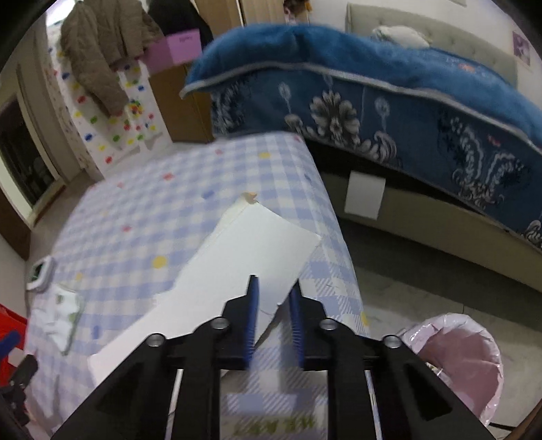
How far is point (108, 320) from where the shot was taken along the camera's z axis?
0.448 ft

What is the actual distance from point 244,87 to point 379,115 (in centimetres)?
27.5

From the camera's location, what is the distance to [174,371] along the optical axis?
6.0cm

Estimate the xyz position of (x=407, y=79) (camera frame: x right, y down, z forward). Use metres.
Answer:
(0.199, -0.213, 0.215)

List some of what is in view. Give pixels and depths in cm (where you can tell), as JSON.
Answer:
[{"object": "round bin", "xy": [460, 362]}, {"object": "white sheet", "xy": [237, 259], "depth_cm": 16.3}]

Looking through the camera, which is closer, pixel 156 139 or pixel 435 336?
pixel 435 336

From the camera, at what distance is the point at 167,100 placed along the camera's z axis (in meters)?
1.190

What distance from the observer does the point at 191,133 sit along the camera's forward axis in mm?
1339

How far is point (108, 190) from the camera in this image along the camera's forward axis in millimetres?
304

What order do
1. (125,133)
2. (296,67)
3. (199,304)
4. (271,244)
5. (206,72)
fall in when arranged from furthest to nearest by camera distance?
(125,133) > (206,72) > (296,67) > (271,244) > (199,304)

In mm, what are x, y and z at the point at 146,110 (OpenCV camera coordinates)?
(-895, -808, 1198)

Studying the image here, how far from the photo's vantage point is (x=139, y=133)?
122.2 cm

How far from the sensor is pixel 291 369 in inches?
4.16

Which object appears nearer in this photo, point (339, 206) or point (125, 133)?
point (339, 206)

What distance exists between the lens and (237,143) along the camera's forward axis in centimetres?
31.4

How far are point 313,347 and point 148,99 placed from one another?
1.707 m

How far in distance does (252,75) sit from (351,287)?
0.410 metres

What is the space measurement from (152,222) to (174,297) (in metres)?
0.109
